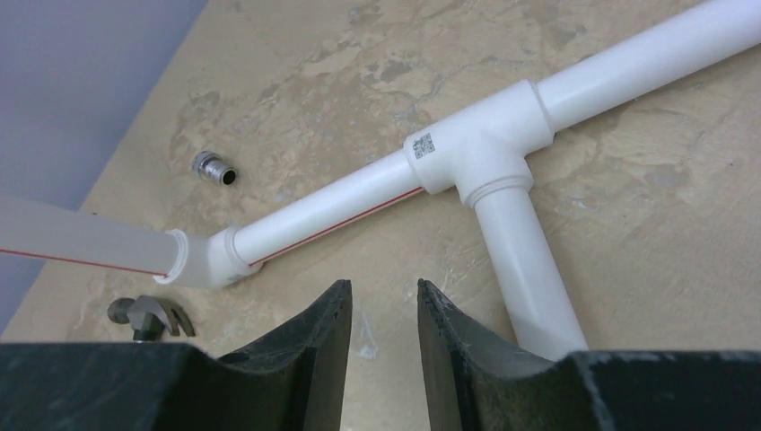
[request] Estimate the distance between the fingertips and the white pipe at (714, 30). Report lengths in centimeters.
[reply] 16.9
